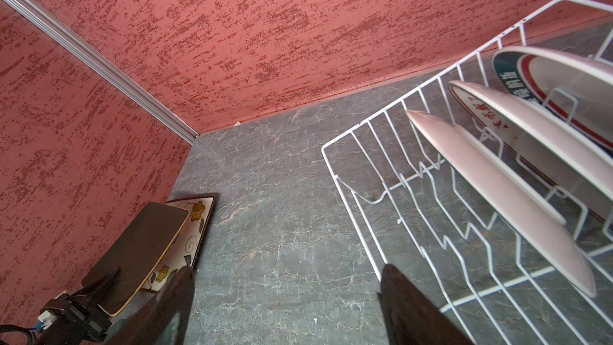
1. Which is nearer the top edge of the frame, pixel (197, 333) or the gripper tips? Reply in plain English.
The gripper tips are closer to the top edge than pixel (197, 333).
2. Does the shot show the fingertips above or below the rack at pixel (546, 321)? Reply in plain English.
In the shot, the fingertips are above the rack at pixel (546, 321).
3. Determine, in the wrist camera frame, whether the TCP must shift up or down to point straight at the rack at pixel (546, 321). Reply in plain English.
In the picture, down.
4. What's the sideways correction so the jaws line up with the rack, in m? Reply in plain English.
Around 0.260 m right.
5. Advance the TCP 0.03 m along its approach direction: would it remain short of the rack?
Yes.
